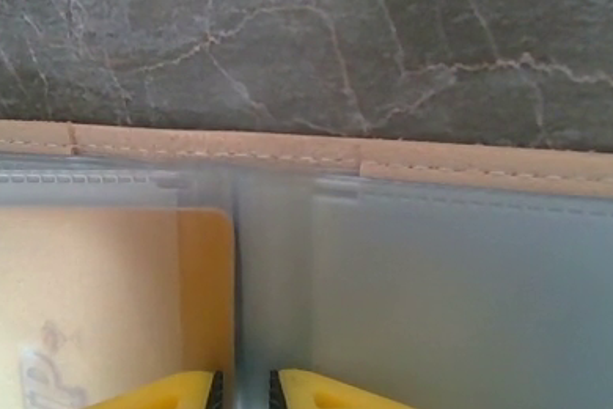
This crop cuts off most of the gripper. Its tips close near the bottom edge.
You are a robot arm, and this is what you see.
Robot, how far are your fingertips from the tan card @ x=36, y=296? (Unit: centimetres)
4
